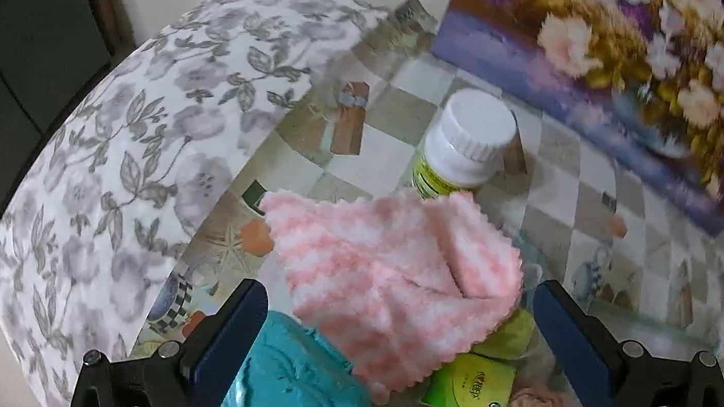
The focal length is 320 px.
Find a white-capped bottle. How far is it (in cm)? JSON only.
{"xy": [464, 142], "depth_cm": 19.2}
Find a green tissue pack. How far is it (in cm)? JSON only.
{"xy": [472, 389], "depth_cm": 18.2}
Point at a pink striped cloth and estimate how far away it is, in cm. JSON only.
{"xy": [395, 276], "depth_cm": 17.0}
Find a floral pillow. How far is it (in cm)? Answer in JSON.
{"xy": [143, 158], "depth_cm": 23.9}
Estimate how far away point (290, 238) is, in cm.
18.7
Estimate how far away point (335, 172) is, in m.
0.271
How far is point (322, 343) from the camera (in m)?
0.137
